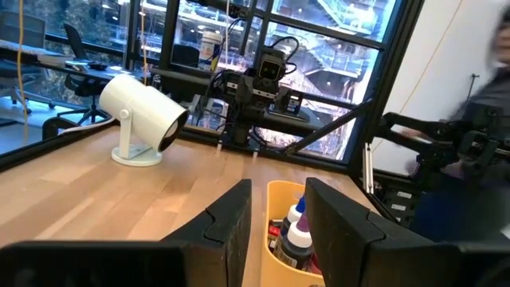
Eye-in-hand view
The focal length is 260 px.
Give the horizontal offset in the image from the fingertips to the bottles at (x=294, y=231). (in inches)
1.1 inches to the right
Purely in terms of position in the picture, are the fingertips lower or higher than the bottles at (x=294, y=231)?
higher
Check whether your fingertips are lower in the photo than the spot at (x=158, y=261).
no
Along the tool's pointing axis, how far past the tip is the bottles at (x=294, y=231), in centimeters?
approximately 12.7 centimeters
